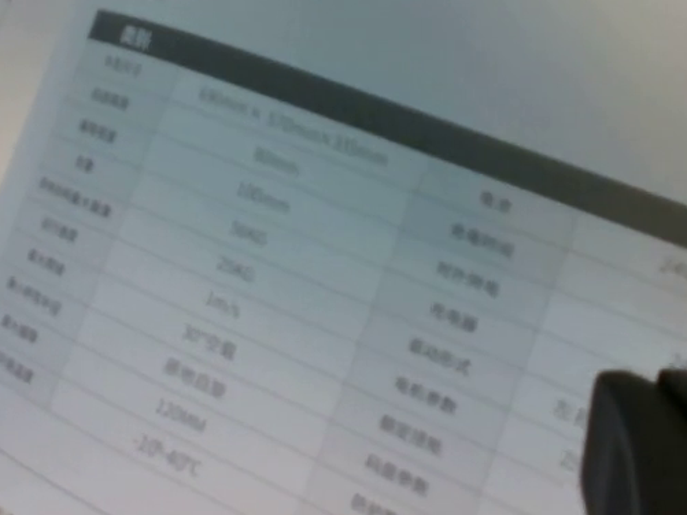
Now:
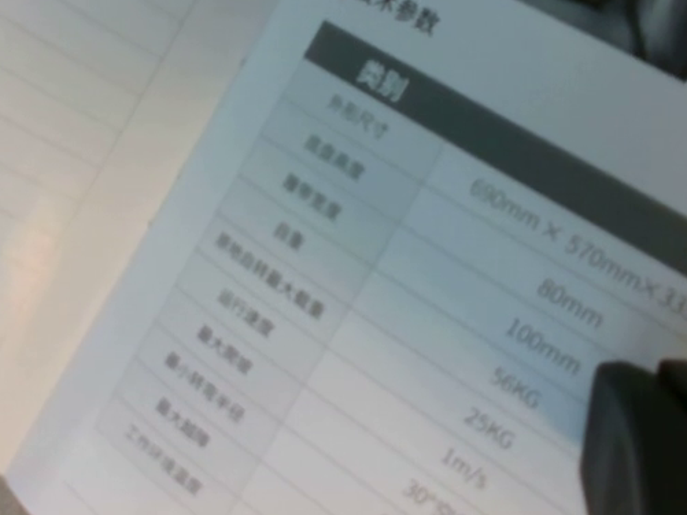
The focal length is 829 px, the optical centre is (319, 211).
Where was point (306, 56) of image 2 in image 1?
[89, 37]
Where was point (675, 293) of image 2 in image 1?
[342, 139]
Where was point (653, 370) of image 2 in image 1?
moved
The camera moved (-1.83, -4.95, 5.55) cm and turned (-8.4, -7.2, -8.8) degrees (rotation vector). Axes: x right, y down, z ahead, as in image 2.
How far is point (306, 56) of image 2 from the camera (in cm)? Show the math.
Match in image 1: (89, 37)
Lens distortion: small
Corrected for the turn = (89, 37) rotated by (8.4, 7.2, 8.8) degrees = (229, -115)
Parallax in y = -115 − 56 = -171 px
Pixels from centre = -115 − 211 = -326 px
Depth = (focal length × move down − pixels from centre × move ahead) / parallax = (829 × (-4.95) − (-326) × 5.55) / (-171) = (-4103.55 − (-1809.3)) / (-171) = -2294.25 / (-171) = 13.4 cm
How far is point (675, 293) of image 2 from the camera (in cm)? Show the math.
Match in image 1: (342, 139)
Lens distortion: small
Corrected for the turn = (342, 139) rotated by (8.4, 7.2, 8.8) degrees = (470, 25)
Parallax in y = 25 − 293 = -268 px
Pixels from centre = 25 − 211 = -186 px
Depth = (focal length × move down − pixels from centre × move ahead) / parallax = (829 × (-4.95) − (-186) × 5.55) / (-268) = (-4103.55 − (-1032.3)) / (-268) = -3071.25 / (-268) = 11.5 cm
